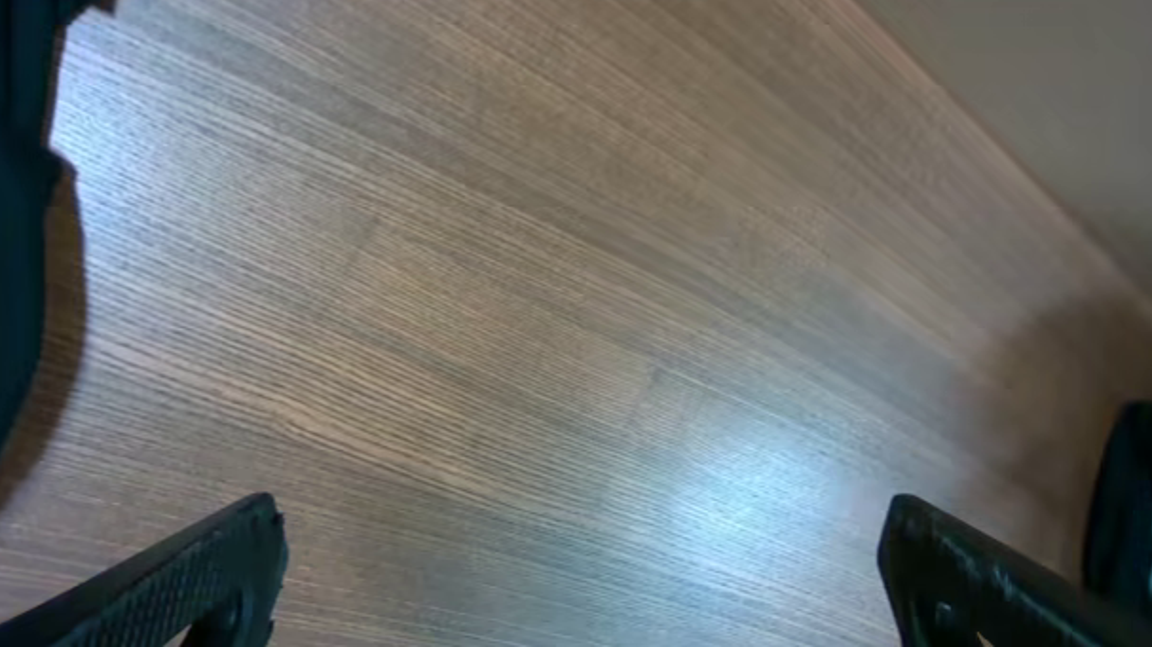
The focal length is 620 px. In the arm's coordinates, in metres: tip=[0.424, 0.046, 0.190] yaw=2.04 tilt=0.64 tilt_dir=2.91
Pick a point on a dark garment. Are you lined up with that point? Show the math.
Dark garment: pixel (23, 171)
Where the gripper would land if lowered vertically: (391, 385)
Gap right in the picture: about -0.126 m
Gap up in the picture: about 0.079 m
Picture right, in the arm's axes = (cos(yaw), sin(yaw)) = (cos(2.04), sin(2.04)) = (-0.452, 0.892)
Picture up, in the arm's axes = (-sin(yaw), cos(yaw)) = (-0.892, -0.452)
Move = gap right * picture right + gap up * picture up = -0.126 * (-0.452, 0.892) + 0.079 * (-0.892, -0.452) = (-0.014, -0.148) m
Target = tip + move = (0.424, 0.046) + (-0.014, -0.148) = (0.410, -0.102) m
Distance to move = sqrt((-0.014)^2 + (-0.148)^2) = 0.149 m
Lined up (within 0.02 m)? 0.149 >= 0.02, so no
